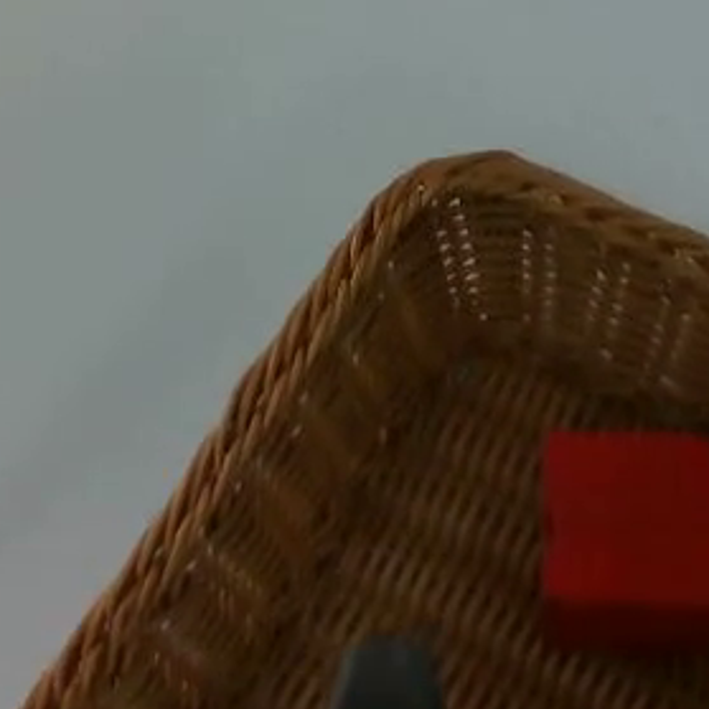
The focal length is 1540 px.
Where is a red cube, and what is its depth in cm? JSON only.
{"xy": [636, 542], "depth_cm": 40.9}
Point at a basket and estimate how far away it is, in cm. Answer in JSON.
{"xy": [278, 384], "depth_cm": 43.9}
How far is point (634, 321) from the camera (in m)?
0.47
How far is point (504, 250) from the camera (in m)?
0.48
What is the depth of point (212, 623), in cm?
43.9
